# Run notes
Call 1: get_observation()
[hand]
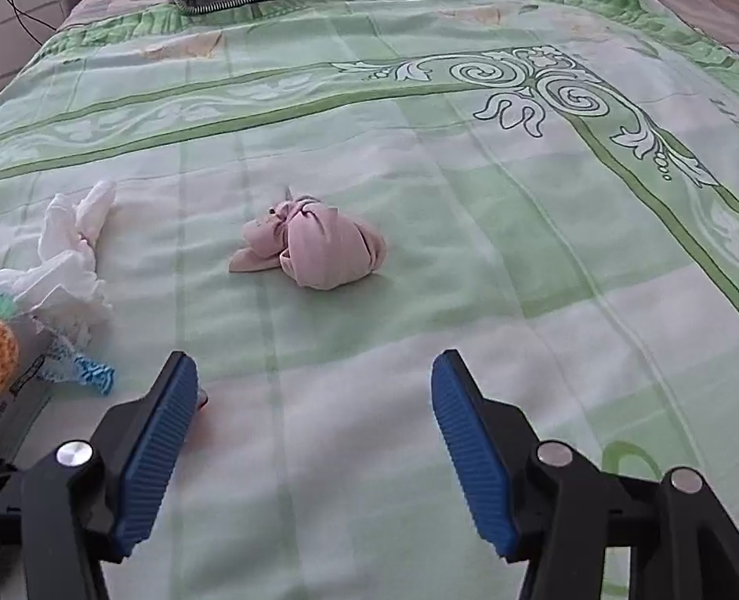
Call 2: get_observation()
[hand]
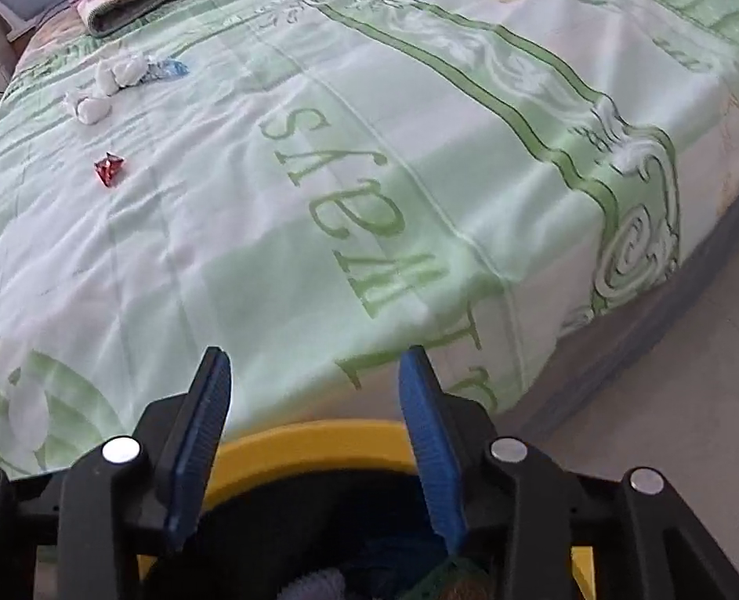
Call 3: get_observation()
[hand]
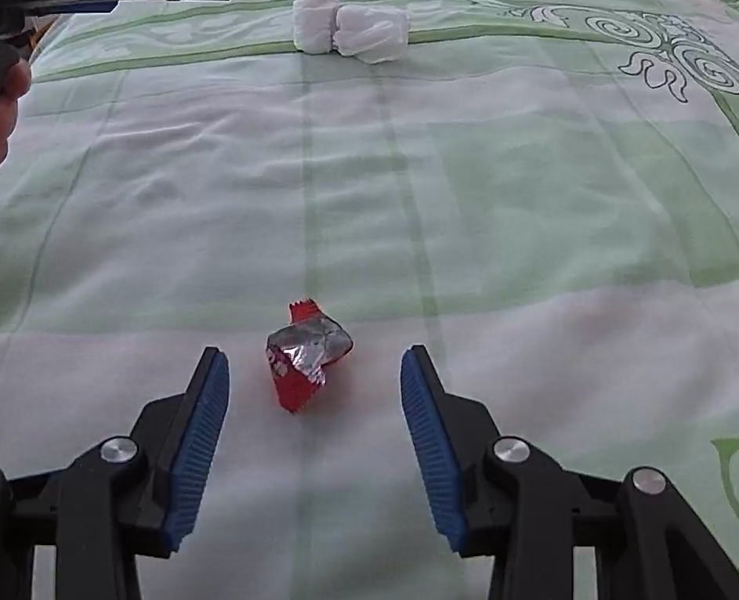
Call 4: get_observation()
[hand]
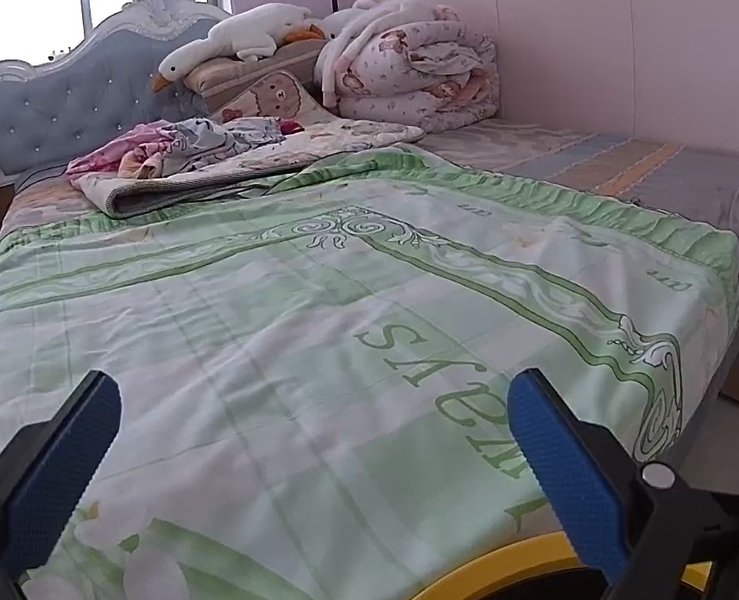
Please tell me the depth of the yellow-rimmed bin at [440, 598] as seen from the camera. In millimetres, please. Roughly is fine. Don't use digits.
Two hundred thirty-one millimetres
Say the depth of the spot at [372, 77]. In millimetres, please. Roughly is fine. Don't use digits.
One thousand five hundred fifty-three millimetres
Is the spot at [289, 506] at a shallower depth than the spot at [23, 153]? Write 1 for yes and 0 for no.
1
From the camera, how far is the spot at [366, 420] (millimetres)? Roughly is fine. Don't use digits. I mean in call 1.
One hundred ninety-five millimetres
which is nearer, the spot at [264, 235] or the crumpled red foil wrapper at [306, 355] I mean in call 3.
The crumpled red foil wrapper at [306, 355]
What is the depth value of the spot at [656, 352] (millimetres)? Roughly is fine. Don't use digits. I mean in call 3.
One hundred sixty-one millimetres
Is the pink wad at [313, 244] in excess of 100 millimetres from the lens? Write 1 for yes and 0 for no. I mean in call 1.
1
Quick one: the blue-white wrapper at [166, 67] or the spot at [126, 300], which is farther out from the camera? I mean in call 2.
The blue-white wrapper at [166, 67]
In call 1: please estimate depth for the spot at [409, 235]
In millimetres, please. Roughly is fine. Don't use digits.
Two hundred sixty-seven millimetres
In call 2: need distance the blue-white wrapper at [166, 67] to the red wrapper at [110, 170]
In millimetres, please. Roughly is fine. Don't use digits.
Two hundred thirty-two millimetres
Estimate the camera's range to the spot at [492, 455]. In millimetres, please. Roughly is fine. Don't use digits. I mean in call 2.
Eighty-two millimetres
